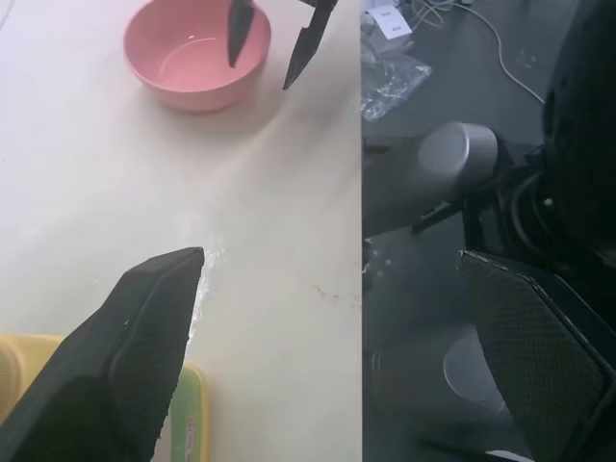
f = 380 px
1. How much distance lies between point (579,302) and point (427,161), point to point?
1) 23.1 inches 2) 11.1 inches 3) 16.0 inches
3
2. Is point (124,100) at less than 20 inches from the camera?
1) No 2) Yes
2
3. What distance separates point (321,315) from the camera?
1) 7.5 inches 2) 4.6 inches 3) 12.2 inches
3
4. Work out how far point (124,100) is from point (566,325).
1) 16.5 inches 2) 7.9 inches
1
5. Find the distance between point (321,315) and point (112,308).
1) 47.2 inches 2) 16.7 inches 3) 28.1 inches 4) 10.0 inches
4
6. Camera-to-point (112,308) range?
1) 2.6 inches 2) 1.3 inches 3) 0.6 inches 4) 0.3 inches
1
